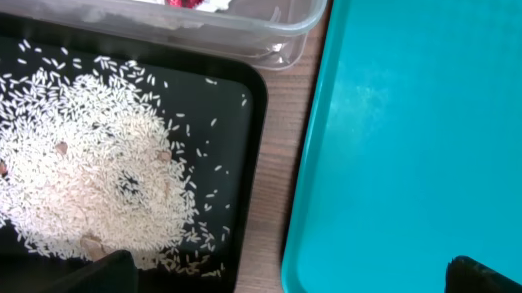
The teal tray at pixel x=457, y=161 sits 25.4 cm from the gripper's fingertips.
Measured at the fingertips, my distance to the black tray at pixel x=13, y=272 is 27.2 cm.
